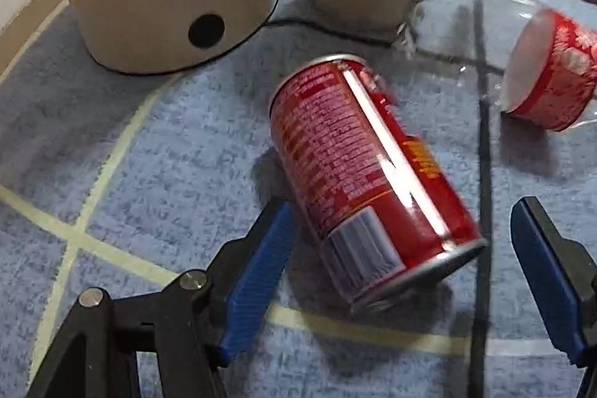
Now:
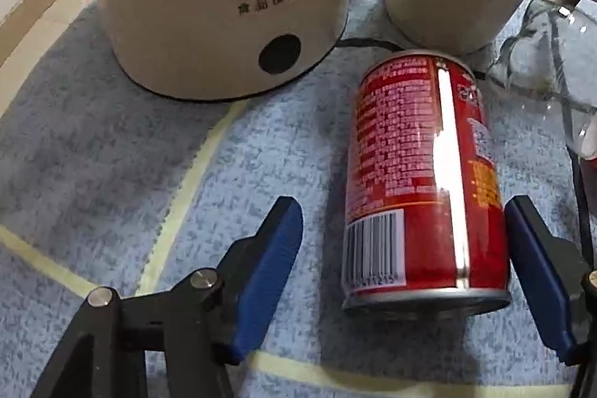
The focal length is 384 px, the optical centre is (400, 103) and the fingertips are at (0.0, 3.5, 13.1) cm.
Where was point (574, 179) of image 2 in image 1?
[482, 136]
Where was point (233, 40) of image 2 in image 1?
[164, 20]
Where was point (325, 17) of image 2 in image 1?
out of view
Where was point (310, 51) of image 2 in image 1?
[234, 29]
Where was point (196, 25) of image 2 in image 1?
[134, 8]
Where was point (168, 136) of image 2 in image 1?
[116, 101]
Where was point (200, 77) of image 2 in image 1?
[141, 53]
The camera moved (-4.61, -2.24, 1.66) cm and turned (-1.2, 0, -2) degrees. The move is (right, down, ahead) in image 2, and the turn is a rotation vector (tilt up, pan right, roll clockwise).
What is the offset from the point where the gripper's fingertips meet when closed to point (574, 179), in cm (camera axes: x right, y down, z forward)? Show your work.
In image 1: (482, 136)
Lens distortion: too large to triangulate
Depth by eye ≈ 17.0 cm
Right of the camera ≈ 8.5 cm
Down from the camera ≈ 3.7 cm
Offset = (right, down, depth) - fingertips = (8.5, 3.7, 17.0) - (0.0, 3.5, 13.1) = (8.5, 0.2, 3.9) cm
Would the fingertips close on that exact spot? no
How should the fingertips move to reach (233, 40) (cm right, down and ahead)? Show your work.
In image 1: (164, 20)
Lens distortion: too large to triangulate
Depth by eye ≈ 13.5 cm
Right of the camera ≈ -6.4 cm
Down from the camera ≈ -2.4 cm
Offset = (right, down, depth) - fingertips = (-6.4, -2.4, 13.5) - (0.0, 3.5, 13.1) = (-6.4, -5.9, 0.4) cm
Would the fingertips close on that exact spot? no
